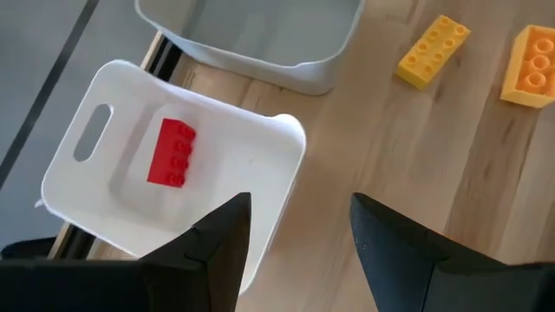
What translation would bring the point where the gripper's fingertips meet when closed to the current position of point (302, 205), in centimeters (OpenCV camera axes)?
(1.1, 2.6, 15.8)

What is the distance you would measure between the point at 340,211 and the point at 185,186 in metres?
0.157

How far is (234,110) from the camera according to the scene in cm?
23.8

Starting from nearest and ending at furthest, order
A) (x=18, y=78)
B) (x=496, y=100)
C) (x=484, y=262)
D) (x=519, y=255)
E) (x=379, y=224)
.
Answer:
(x=484, y=262) < (x=379, y=224) < (x=519, y=255) < (x=496, y=100) < (x=18, y=78)

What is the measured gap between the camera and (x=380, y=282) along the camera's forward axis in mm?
83

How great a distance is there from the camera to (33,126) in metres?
1.408

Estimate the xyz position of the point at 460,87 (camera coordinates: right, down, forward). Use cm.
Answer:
(17.0, -6.7, 26.2)

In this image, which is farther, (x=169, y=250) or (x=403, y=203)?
(x=403, y=203)

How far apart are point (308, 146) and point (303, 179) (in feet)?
0.108

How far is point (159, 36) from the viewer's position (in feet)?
1.054

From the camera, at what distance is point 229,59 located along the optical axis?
265mm

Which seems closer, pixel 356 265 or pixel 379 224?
pixel 379 224

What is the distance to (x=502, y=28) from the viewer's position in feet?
0.873

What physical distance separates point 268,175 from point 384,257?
0.658 ft

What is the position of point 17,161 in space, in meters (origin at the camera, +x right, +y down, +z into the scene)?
(-1.301, 0.015, 1.380)

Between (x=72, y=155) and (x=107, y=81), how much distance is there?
2.84 inches

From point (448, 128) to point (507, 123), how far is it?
0.049m

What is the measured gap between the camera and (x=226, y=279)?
0.233ft

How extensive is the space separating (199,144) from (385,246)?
0.247m

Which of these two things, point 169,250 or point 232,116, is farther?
point 232,116

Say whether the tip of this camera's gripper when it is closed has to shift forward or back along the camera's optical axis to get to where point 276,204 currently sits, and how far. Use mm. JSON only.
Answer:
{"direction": "forward", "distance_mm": 160}

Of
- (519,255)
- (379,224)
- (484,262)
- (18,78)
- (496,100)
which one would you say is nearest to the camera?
(484,262)

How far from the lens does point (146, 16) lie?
0.246 meters

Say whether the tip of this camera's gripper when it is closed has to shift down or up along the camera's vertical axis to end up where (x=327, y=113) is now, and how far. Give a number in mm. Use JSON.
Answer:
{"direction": "up", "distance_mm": 64}

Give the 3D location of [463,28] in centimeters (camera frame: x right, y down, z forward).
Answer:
(16.6, -11.8, 25.1)

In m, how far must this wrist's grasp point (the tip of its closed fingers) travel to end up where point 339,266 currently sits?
0.167

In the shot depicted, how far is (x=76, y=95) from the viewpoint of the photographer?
139.8 cm
